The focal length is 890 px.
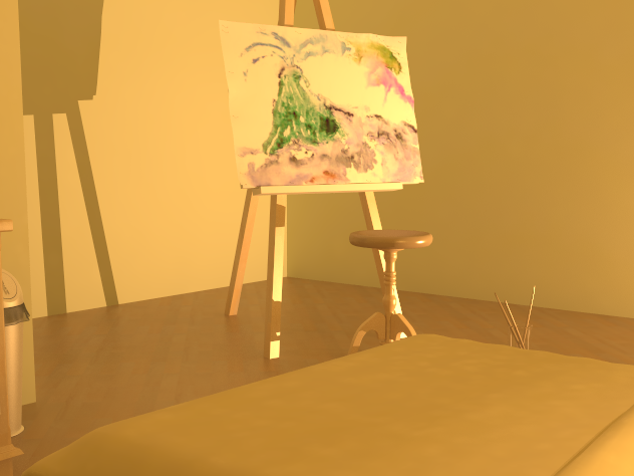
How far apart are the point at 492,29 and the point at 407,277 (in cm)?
159

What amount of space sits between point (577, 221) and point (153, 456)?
13.1 ft

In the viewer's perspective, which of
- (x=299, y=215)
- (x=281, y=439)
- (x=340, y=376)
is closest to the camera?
(x=281, y=439)

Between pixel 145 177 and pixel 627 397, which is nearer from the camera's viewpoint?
pixel 627 397

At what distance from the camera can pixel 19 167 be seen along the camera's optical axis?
305 cm

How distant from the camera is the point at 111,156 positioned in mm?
5080

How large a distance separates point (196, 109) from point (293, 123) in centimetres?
175

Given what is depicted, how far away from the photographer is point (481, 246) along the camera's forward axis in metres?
5.36

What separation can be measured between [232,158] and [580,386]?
4.27m

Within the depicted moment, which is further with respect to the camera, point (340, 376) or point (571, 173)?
point (571, 173)

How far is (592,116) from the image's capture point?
16.0 feet

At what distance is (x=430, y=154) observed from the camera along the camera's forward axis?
5530 mm

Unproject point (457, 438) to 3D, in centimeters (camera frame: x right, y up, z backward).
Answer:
(23, -33, -146)

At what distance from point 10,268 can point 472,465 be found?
84.8 inches

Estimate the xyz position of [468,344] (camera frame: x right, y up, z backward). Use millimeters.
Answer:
(368, -259, -2156)

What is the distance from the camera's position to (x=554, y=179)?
5037 mm

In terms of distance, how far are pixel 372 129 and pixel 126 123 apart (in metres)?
1.65

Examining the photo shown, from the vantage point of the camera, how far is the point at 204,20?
557cm

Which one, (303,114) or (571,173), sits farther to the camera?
(571,173)

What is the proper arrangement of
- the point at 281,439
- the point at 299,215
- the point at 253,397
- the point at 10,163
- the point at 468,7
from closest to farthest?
1. the point at 281,439
2. the point at 253,397
3. the point at 10,163
4. the point at 468,7
5. the point at 299,215

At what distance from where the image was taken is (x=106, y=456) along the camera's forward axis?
4.69ft

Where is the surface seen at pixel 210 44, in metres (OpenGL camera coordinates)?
(-0.67, 1.21, -5.63)

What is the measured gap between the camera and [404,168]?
4.31 meters
